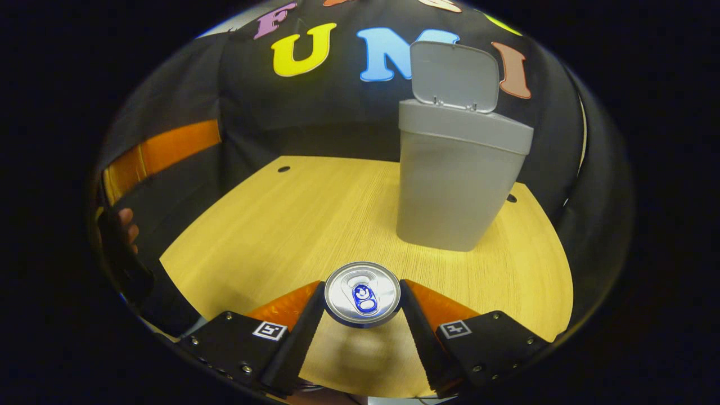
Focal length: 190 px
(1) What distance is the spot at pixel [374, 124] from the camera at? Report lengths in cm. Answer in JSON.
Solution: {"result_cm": 54.3}
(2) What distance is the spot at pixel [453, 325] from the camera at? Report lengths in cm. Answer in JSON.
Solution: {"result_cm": 6.3}
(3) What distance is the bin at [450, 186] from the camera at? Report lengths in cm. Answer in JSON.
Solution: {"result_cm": 22.5}
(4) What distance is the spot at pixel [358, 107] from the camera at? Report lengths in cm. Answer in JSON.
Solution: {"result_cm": 50.9}
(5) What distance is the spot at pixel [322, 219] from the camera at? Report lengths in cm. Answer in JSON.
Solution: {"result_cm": 40.8}
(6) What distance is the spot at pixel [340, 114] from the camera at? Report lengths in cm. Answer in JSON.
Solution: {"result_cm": 54.3}
